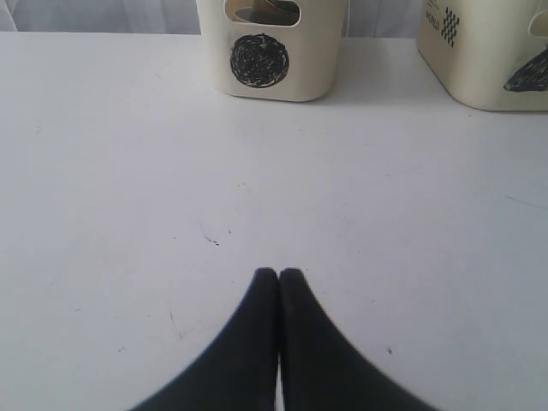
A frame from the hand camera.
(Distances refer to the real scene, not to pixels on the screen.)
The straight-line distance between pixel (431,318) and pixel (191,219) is 19.3 centimetres.
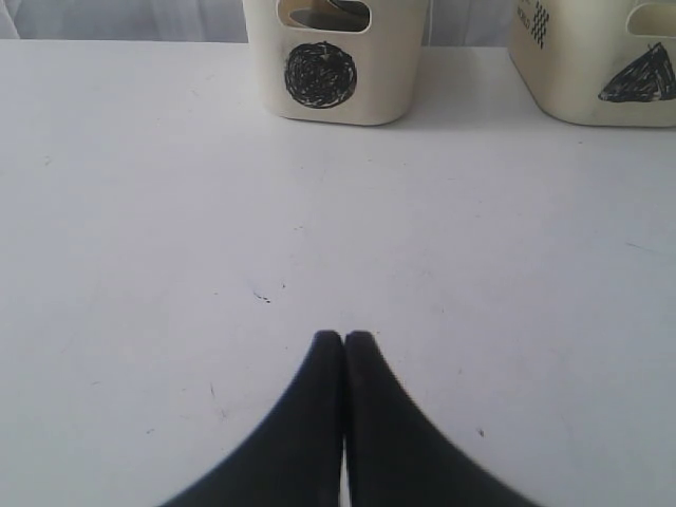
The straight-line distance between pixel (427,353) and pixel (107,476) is 17.1 centimetres.
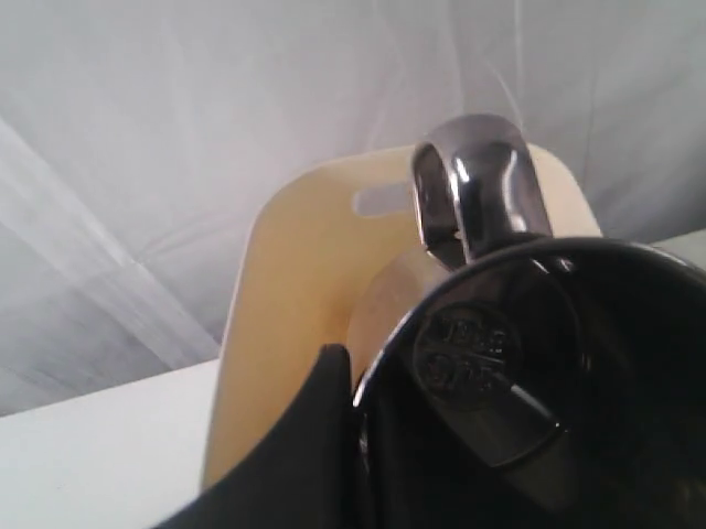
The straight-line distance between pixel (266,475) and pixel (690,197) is 49.1 centimetres.
